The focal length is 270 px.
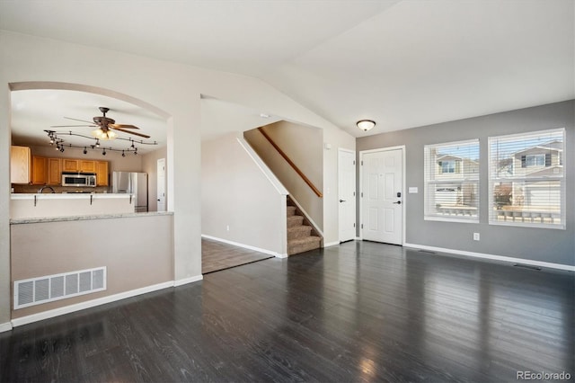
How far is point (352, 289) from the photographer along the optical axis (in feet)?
10.4

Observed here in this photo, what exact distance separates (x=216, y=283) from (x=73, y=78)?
2.69 m

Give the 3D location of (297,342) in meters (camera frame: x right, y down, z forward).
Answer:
(0.08, 1.17, 2.04)

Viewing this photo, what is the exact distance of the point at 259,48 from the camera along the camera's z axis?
3.07m

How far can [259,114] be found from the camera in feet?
14.3

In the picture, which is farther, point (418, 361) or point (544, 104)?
point (544, 104)

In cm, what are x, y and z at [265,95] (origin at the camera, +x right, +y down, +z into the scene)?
(-35, -152, 423)

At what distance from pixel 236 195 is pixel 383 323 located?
12.9 feet

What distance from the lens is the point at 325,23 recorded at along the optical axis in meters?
2.60

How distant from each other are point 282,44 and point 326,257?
3324 mm

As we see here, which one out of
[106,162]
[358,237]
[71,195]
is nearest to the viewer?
[71,195]

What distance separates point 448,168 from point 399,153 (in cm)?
96

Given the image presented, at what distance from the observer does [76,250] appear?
8.84ft

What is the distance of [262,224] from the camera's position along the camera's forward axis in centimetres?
502

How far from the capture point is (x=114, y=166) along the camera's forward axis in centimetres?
856

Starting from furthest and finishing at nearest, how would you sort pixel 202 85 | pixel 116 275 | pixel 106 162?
pixel 106 162, pixel 202 85, pixel 116 275

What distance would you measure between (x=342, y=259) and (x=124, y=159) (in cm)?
800

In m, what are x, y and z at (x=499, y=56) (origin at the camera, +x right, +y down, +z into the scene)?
(2.43, -1.54, 3.03)

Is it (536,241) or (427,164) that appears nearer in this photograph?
(536,241)

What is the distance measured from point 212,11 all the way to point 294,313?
283 cm

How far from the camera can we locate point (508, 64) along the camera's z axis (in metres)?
3.16

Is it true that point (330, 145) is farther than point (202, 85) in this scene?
Yes

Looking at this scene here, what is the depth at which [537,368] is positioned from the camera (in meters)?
1.74
